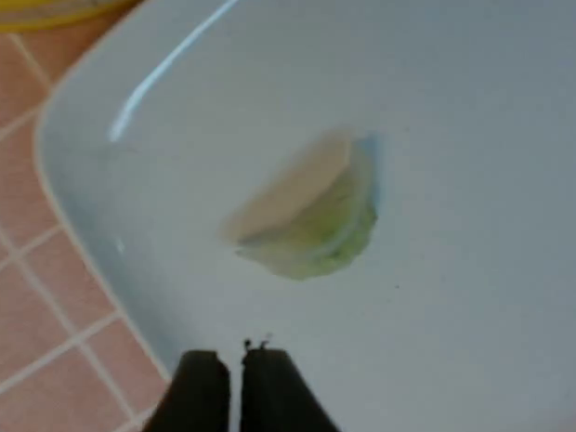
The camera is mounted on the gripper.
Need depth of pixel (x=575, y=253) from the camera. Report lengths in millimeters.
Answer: 336 millimeters
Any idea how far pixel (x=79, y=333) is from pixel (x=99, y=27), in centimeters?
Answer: 11.5 centimeters
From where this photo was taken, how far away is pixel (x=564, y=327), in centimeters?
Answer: 33.9 centimeters
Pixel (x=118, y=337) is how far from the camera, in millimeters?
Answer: 317 millimeters
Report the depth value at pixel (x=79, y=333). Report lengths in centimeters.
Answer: 31.5 centimeters
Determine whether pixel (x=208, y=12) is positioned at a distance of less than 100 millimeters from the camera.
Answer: no
